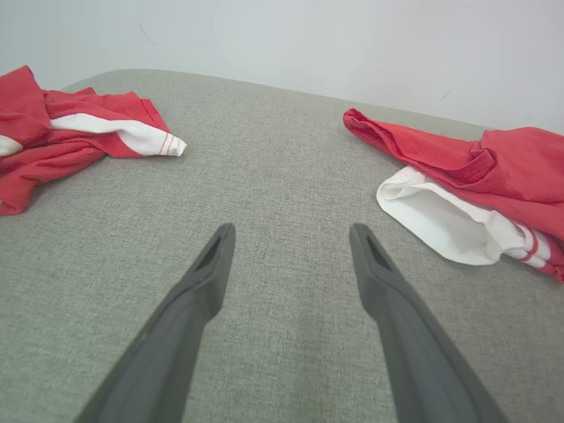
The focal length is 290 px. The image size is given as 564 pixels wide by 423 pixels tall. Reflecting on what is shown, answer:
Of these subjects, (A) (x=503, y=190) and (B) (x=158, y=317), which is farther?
(A) (x=503, y=190)

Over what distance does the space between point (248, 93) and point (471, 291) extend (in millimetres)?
334

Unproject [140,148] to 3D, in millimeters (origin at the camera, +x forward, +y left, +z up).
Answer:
(232, 113, 51)

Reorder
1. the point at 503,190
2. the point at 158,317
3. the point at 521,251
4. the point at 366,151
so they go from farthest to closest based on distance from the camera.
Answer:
the point at 366,151, the point at 503,190, the point at 521,251, the point at 158,317

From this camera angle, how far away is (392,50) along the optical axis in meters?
0.543

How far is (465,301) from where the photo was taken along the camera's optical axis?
0.174 metres

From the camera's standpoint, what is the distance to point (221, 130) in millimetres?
290

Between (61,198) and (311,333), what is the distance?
0.649 ft

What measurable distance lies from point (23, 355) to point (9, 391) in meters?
0.017

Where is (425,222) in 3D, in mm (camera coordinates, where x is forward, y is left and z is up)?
(209, -108, -8)

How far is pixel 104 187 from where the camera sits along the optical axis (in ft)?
0.705

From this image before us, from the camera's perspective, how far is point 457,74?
55.3cm

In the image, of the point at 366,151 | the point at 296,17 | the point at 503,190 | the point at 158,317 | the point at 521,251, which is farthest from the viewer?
the point at 296,17

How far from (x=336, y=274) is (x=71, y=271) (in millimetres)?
161

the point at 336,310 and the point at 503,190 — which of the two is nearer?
the point at 336,310

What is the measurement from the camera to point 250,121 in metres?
0.311

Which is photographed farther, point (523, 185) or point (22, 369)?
point (523, 185)

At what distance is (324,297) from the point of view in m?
0.170

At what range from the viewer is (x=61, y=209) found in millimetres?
197

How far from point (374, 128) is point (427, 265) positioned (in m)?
0.148

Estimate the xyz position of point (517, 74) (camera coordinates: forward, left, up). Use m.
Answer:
(0.536, -0.462, 0.271)

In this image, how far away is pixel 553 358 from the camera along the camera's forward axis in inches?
6.10

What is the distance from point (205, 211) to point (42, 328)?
4.45 inches
